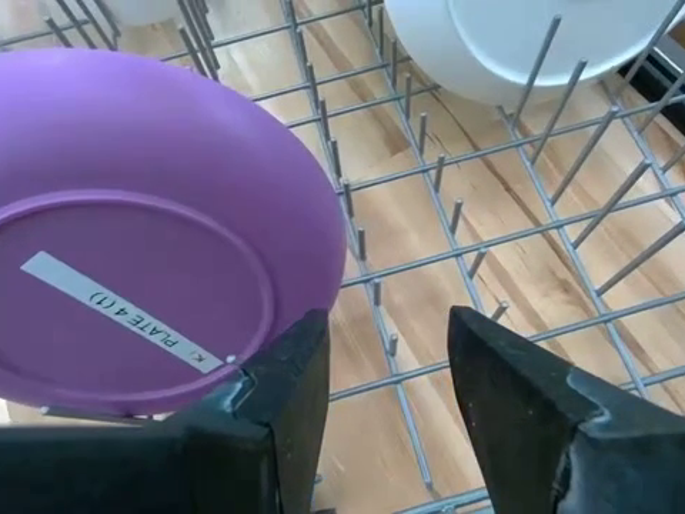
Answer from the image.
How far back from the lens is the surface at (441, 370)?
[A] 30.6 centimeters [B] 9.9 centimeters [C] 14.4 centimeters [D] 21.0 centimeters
[A]

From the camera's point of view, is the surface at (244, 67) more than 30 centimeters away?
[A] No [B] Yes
[B]

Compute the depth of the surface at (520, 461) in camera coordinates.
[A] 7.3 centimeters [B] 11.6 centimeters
[A]

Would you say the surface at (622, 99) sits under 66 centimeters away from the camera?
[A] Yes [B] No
[A]

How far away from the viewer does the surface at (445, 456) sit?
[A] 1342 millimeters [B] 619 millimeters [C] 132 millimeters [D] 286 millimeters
[D]

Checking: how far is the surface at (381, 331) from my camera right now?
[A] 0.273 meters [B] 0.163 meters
[A]

